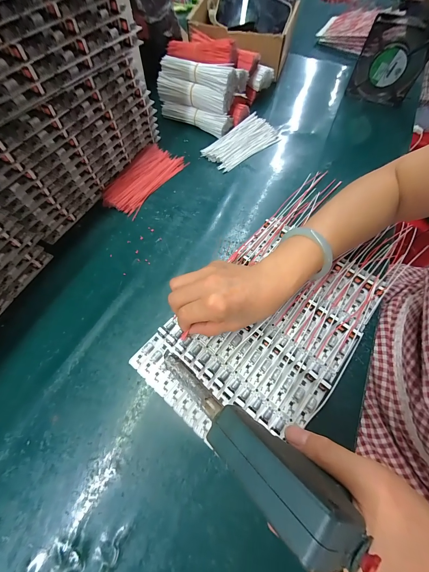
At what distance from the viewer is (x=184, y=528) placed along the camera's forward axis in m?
0.218

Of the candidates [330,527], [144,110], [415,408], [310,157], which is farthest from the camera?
[310,157]

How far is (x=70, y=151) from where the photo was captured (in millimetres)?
321

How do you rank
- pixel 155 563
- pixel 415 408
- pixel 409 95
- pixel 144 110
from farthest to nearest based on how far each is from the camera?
pixel 409 95 → pixel 144 110 → pixel 415 408 → pixel 155 563

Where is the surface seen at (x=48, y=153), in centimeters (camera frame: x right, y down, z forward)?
(-21.1, -16.8, 30.1)

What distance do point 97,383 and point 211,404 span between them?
0.536 feet

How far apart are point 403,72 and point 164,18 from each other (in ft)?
1.580

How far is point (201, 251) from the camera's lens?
0.354m

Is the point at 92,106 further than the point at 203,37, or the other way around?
the point at 203,37

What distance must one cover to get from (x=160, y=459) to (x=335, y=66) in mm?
912

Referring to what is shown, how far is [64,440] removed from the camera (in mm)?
248

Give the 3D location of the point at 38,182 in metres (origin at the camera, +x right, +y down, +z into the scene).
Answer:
(-0.224, -0.132, 0.302)

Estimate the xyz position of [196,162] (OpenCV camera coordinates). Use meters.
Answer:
(-0.035, -0.233, 0.447)

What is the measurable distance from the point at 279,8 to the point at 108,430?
854 millimetres

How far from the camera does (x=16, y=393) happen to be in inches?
10.54

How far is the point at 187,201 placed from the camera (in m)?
0.402

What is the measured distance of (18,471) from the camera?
236 mm

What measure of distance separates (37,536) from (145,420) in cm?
12.6

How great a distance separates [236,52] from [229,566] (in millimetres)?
736

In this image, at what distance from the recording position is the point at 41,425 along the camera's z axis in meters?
0.254

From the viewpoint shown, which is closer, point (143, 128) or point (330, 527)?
point (330, 527)

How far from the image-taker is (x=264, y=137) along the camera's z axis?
0.471 m

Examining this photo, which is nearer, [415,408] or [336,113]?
[415,408]
